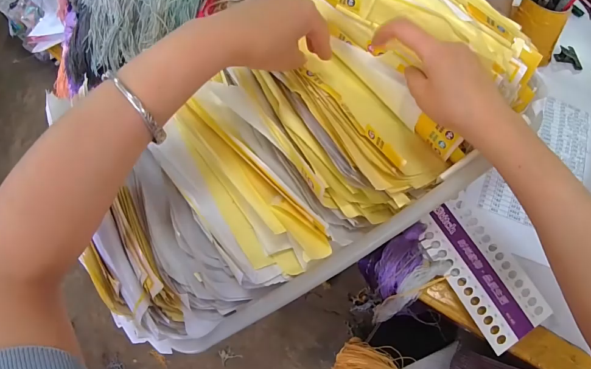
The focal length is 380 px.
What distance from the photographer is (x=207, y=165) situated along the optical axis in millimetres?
354

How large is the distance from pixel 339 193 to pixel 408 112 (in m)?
0.125

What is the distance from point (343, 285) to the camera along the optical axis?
1.015 metres

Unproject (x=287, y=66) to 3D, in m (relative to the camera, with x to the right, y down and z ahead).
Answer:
(-0.009, -0.105, 0.326)

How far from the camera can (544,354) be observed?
32.9 cm

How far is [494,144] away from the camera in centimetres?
26.5

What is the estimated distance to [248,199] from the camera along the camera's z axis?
33.7 cm

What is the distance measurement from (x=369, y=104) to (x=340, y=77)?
45 millimetres

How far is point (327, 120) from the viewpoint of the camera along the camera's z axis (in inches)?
13.99

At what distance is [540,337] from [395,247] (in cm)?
20.7

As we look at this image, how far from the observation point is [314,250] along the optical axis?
0.317 metres

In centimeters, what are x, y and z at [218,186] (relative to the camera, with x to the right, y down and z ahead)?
(-7.3, 0.2, 35.0)

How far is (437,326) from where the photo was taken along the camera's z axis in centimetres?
56.2

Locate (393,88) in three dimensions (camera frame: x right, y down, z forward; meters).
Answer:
(0.102, -0.103, 0.385)

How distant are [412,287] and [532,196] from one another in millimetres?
189

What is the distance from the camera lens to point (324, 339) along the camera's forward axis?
3.231 feet

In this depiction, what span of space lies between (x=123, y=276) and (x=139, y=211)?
0.075m

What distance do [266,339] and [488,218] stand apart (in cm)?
80.3
